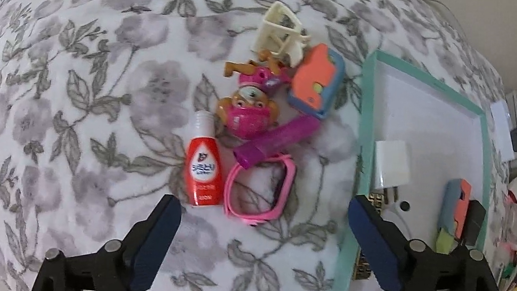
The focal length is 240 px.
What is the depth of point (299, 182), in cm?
19.9
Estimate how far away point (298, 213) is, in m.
0.192
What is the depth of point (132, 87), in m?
0.195
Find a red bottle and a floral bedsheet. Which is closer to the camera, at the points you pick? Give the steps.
Red bottle: pixel (203, 164), depth ≈ 17.1 cm
Floral bedsheet: pixel (88, 60), depth ≈ 19.1 cm
Depths: 17.1 < 19.1
Closer: red bottle
